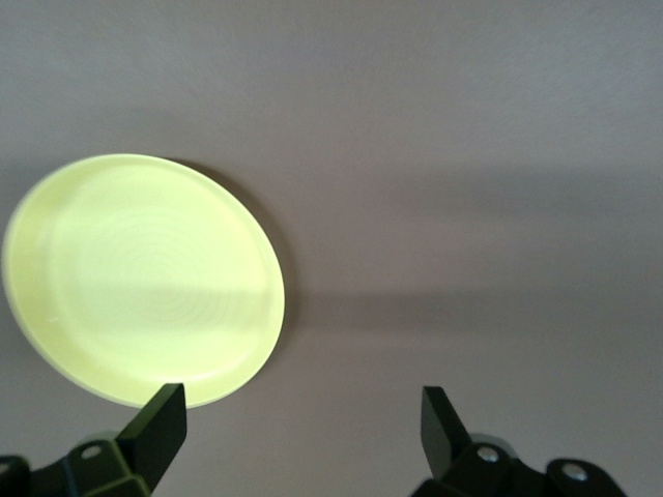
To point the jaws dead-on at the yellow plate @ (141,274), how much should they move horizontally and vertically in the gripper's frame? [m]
In gripper coordinates, pointing the fingers straight at the yellow plate @ (141,274) calls for a shift of 0.124 m left and 0.028 m up.
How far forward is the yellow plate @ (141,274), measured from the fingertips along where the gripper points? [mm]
The fingertips would draw even with the yellow plate @ (141,274) after a forward move of 124 mm.
